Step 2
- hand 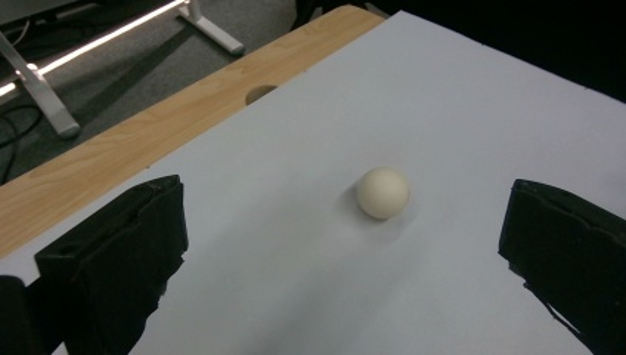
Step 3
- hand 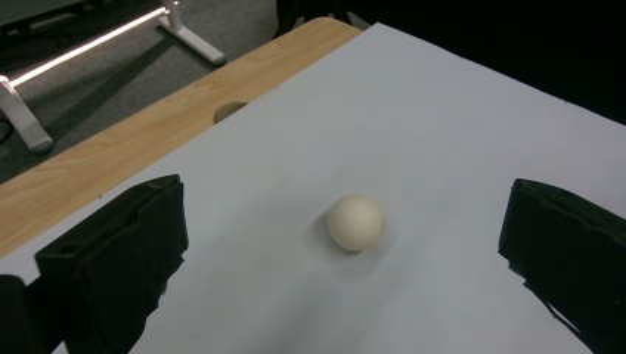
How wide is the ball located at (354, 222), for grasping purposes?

~4.0 centimetres

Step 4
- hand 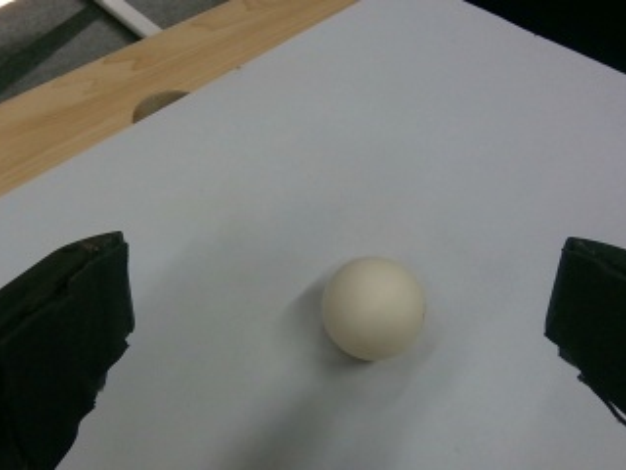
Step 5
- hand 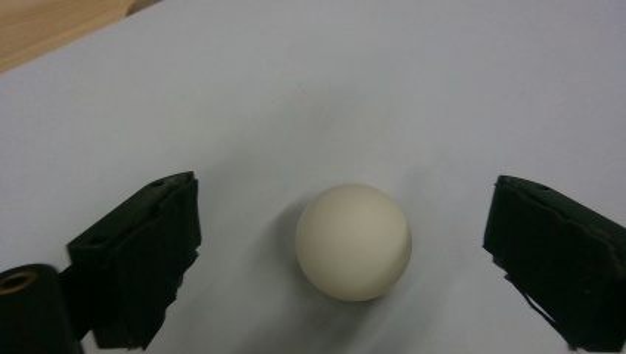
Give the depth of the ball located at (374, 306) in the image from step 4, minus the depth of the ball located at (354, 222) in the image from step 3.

-6.2 centimetres

